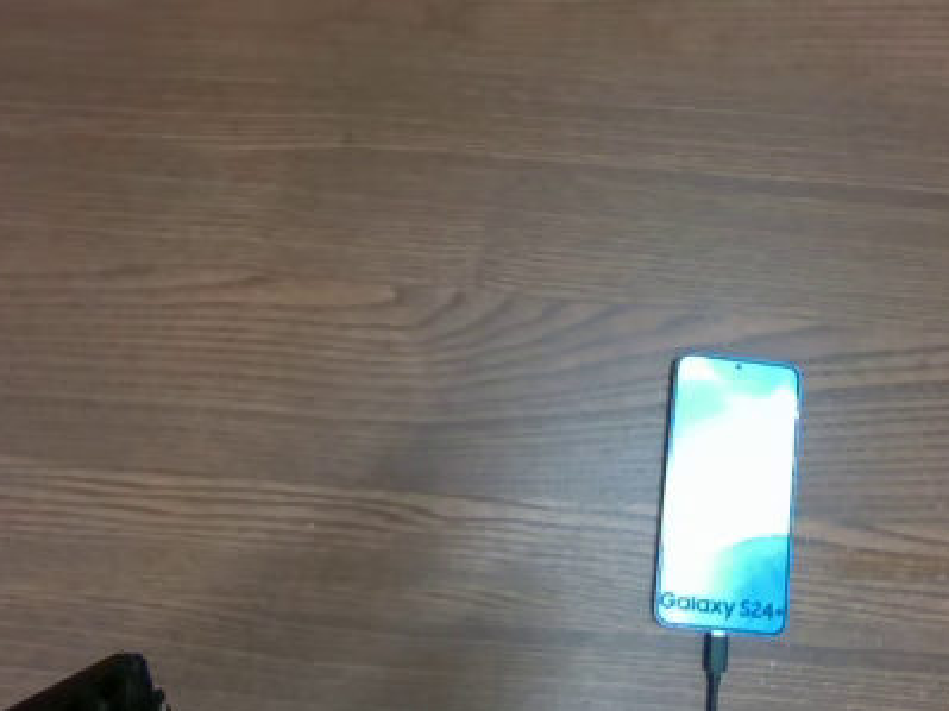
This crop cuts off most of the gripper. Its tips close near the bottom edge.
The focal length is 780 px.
the phone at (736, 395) forward distance from tips along the gripper's axis - 35 cm
the phone lateral displacement from the gripper axis - 11 cm right
